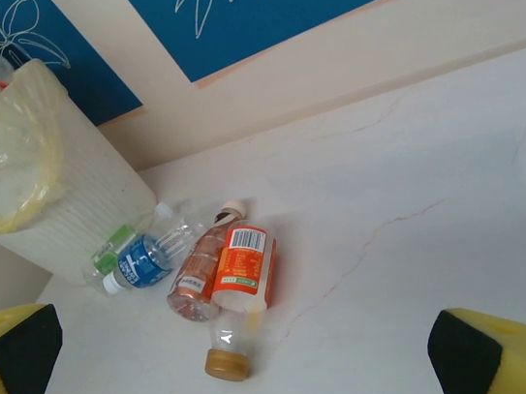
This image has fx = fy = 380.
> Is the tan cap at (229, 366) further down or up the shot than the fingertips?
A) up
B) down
B
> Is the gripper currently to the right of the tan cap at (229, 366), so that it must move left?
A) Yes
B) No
A
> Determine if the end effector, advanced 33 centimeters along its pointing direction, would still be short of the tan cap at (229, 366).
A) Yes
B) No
B
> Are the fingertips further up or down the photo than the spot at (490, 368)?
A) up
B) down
A
